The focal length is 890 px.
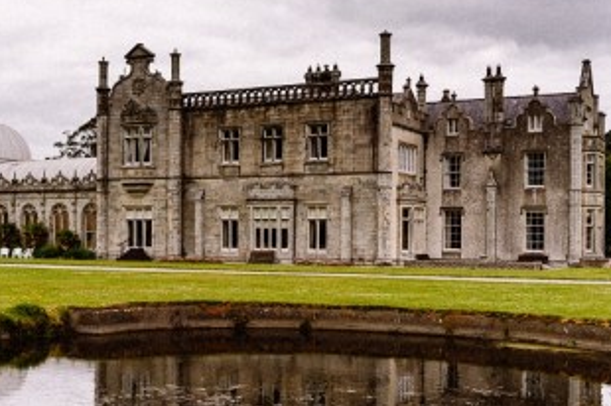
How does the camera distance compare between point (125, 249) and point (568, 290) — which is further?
point (125, 249)

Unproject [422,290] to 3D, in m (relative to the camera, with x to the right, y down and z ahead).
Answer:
(3.55, 2.66, 26.86)

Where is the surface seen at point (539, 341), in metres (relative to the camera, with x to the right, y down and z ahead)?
(5.31, 3.17, 20.16)

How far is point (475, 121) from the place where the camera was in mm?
48292

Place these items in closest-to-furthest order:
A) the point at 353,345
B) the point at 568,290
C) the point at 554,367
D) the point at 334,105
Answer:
1. the point at 554,367
2. the point at 353,345
3. the point at 568,290
4. the point at 334,105

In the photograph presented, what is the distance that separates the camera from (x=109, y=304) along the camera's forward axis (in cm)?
2340

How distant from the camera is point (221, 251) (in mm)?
47032

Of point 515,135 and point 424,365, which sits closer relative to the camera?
point 424,365

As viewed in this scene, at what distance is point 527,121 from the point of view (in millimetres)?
46427

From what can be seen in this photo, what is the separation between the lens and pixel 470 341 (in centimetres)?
2085

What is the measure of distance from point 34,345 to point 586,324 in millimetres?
12696

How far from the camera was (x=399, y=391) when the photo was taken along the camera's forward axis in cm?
1534

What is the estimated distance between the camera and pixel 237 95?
47.1 meters

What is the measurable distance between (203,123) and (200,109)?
78 cm

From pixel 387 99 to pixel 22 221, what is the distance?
28.4 m

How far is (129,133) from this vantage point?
49.0m

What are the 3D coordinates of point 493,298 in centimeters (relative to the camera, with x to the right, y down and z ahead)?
(515, 262, 2431)

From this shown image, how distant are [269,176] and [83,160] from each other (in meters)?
19.8

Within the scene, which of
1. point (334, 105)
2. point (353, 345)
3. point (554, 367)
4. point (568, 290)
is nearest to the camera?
point (554, 367)

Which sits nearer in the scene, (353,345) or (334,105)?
(353,345)

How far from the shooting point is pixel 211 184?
47453 millimetres

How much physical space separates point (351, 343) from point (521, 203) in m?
27.6

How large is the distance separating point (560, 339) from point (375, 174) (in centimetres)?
2413
